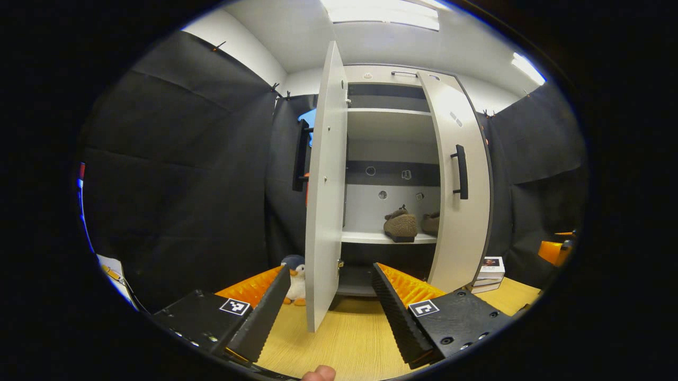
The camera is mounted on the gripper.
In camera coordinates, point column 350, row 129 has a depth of 68 centimetres.
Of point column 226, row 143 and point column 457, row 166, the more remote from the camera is point column 226, row 143.
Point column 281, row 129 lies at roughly 110 centimetres from the camera.
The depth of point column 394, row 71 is 51 centimetres.
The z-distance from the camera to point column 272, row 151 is 106 centimetres.
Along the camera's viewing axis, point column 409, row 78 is 50 centimetres out.
